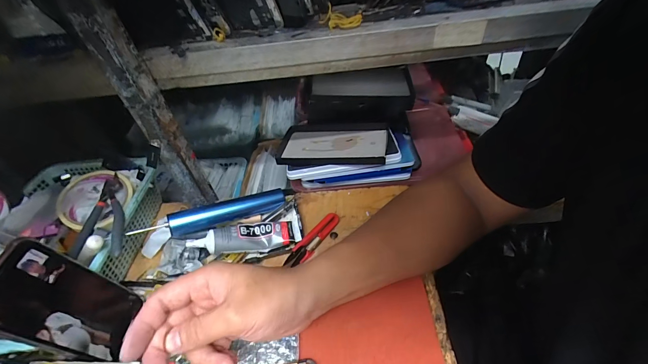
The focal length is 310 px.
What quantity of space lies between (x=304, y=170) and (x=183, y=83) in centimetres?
20.4

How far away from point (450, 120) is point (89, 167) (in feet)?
2.03

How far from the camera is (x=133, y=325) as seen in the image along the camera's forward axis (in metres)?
0.23

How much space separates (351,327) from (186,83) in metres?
0.33

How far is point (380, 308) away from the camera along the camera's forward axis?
33.8 centimetres

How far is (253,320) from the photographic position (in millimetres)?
237

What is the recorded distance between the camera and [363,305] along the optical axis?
34.2 cm

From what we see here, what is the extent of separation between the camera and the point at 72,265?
310 millimetres

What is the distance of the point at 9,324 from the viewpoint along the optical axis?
26.1 centimetres

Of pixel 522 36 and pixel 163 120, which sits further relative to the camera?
pixel 163 120

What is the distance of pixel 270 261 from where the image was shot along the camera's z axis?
1.331ft

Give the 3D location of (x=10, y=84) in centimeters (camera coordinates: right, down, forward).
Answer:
(-35.0, -10.9, 34.8)

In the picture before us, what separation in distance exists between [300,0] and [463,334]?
1.757ft

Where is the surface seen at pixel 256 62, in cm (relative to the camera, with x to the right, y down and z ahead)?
(-7.2, -12.8, 33.3)

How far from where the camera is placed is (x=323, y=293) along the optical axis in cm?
27.3

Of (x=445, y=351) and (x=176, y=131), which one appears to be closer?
(x=445, y=351)

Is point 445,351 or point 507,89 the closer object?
point 445,351

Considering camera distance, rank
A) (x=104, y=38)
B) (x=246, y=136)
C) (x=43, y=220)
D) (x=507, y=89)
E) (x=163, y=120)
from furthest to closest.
(x=246, y=136)
(x=507, y=89)
(x=43, y=220)
(x=163, y=120)
(x=104, y=38)

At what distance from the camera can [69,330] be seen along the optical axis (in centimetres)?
30.0

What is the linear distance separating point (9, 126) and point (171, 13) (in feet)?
1.76

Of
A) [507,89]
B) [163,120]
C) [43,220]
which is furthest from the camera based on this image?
[507,89]

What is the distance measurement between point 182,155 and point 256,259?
0.533 ft

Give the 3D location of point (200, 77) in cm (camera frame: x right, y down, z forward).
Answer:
(-13.9, -11.7, 34.9)
